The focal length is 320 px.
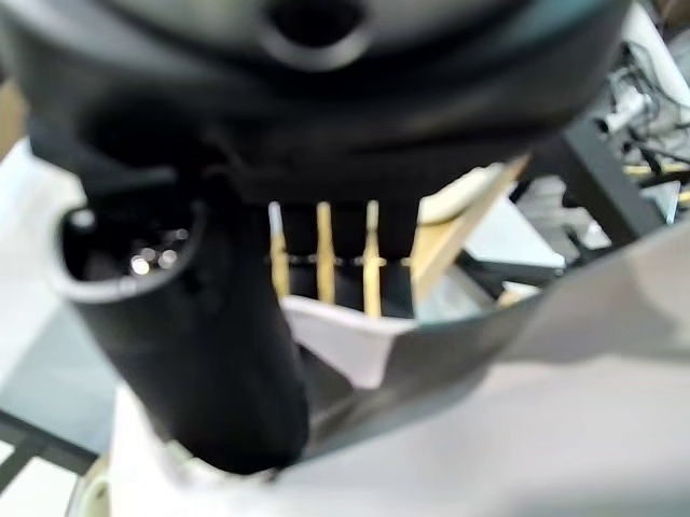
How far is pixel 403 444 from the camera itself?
2.70 inches

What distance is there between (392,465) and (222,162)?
0.218 feet

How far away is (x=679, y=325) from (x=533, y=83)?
0.184ft

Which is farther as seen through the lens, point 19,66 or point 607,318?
point 607,318

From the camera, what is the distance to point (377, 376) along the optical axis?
0.311ft

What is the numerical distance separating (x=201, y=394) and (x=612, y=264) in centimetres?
9.4

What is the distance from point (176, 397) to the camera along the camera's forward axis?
67 millimetres

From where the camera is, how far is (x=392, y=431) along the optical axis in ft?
0.24

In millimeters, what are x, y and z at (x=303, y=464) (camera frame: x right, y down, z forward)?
(-10, 47, 79)

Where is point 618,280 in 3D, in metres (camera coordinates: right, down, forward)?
(0.060, 0.002, 0.071)

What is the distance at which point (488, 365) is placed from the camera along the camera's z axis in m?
0.08

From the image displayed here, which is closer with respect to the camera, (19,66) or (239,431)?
(19,66)

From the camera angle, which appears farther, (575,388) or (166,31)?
(575,388)

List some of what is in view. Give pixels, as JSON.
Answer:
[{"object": "slipper", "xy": [485, 432]}]

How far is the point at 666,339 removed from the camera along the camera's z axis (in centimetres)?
6.2

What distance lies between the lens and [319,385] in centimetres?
10.0

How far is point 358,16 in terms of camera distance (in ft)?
0.13

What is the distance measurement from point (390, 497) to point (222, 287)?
0.168 ft
